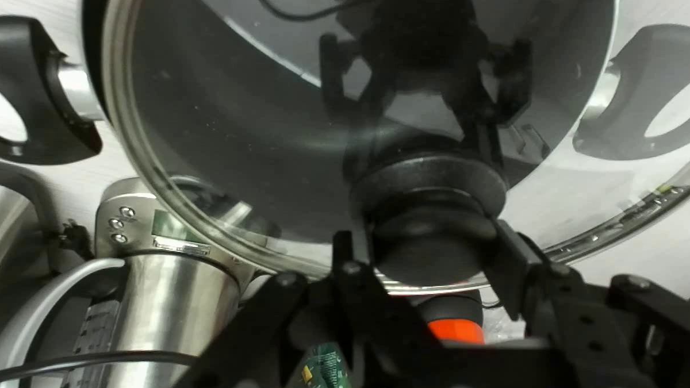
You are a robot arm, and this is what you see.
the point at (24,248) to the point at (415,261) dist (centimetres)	37.8
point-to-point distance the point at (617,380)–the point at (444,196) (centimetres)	8.8
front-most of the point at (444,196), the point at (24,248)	point at (444,196)
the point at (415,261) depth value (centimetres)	15.8
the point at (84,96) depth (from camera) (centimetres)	20.9
